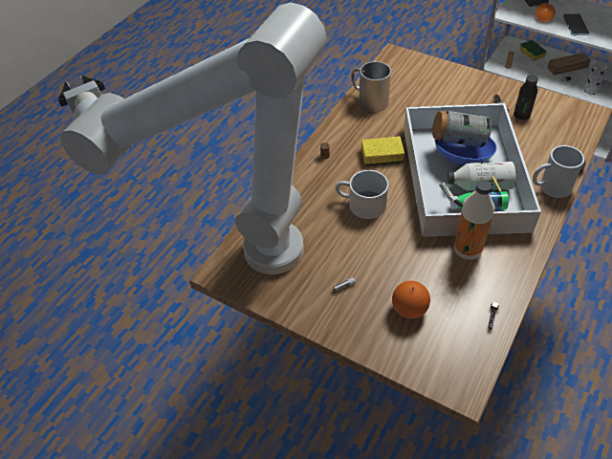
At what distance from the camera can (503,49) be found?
285.7 centimetres

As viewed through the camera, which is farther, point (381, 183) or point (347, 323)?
point (381, 183)

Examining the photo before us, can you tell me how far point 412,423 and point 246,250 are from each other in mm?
944

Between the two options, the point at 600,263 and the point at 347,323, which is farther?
the point at 600,263

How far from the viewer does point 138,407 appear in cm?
211.2

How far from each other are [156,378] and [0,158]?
1.409 metres

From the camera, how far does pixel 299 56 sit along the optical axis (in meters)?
0.994

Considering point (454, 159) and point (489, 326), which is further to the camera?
point (454, 159)

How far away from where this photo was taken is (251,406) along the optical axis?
2099 millimetres

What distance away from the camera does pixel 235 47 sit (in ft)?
3.439

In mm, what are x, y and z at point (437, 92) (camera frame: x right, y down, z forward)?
(379, -395, 1849)

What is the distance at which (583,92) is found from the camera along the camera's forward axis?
264.8cm

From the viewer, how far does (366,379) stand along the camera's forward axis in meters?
2.147

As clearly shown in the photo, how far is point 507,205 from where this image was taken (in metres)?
1.523

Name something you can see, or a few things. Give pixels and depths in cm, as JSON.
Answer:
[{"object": "mug", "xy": [373, 89], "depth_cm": 174.1}, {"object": "bottle", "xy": [526, 98], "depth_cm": 170.5}]

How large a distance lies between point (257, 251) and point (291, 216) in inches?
5.37

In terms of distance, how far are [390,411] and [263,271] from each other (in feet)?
2.875

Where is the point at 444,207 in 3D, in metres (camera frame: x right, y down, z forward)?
(0.336, -0.052, 1.562)
